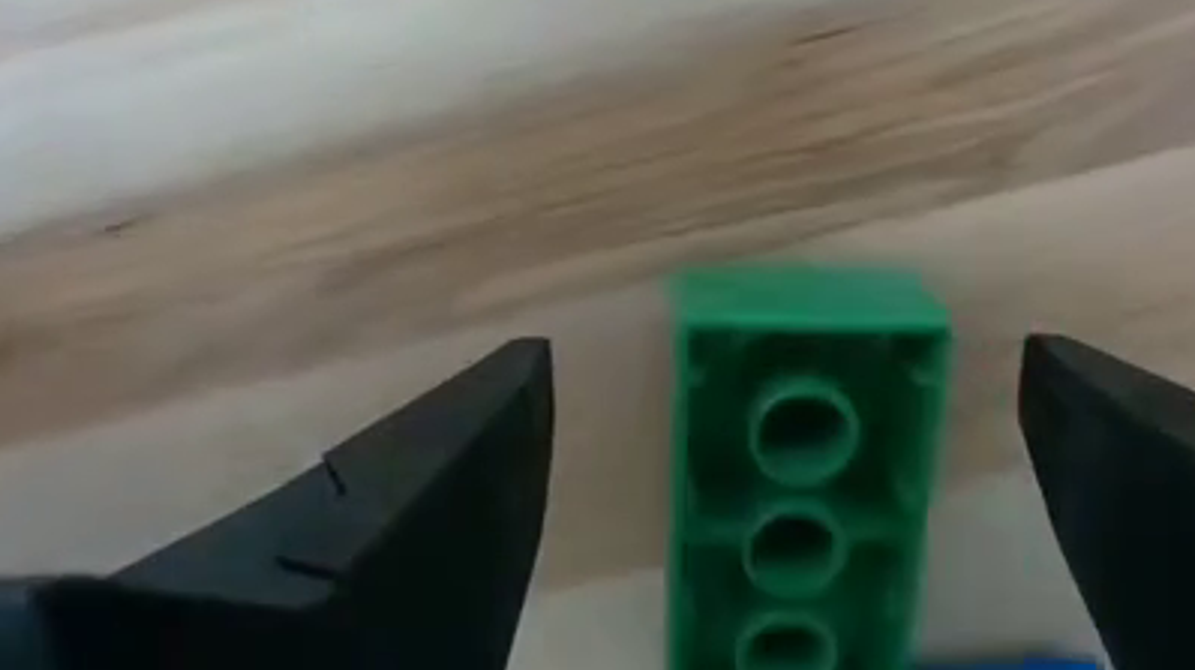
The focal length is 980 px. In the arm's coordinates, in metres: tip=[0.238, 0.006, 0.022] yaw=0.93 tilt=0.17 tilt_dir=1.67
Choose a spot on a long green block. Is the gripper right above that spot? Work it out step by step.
Long green block: pixel (800, 509)
Where the gripper would land: (779, 373)
Error right in the image ~ 0.002 m
Error up in the image ~ -0.017 m
Image right, in the arm's axes = (cos(yaw), sin(yaw)) = (cos(0.93), sin(0.93)) = (0.598, 0.802)
Image up, in the arm's axes = (-sin(yaw), cos(yaw)) = (-0.802, 0.598)
Move = error right * image right + error up * image up = 0.002 * (0.598, 0.802) + (-0.017) * (-0.802, 0.598) = (0.015, -0.009) m
Goal = tip + move = (0.238, 0.006) + (0.015, -0.009) = (0.253, -0.003) m
Length of the move = sqrt(0.015**2 + (-0.009)**2) = 0.017 m
Lined up (within 0.02 m)? 0.017 < 0.02, so yes
